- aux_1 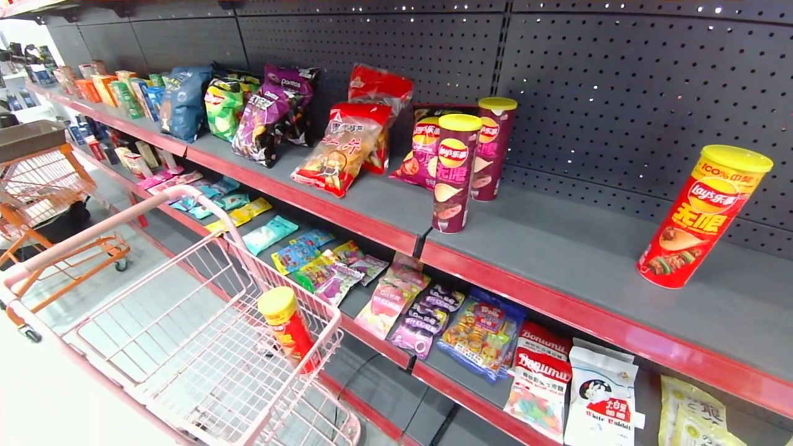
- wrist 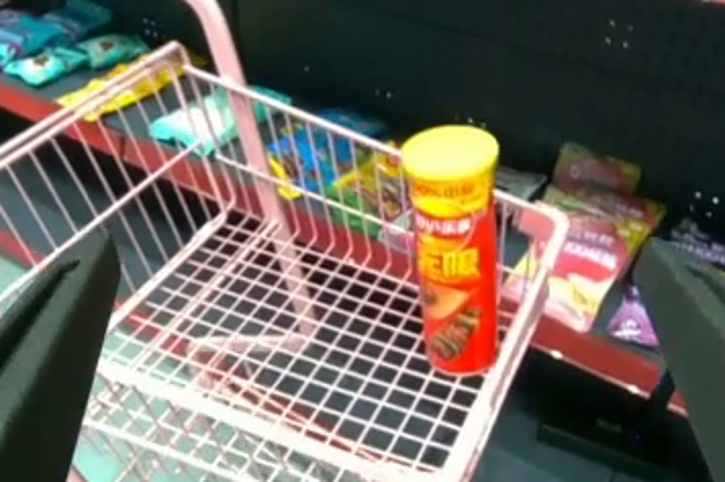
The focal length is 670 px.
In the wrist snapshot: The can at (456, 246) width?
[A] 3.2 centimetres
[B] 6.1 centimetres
[B] 6.1 centimetres
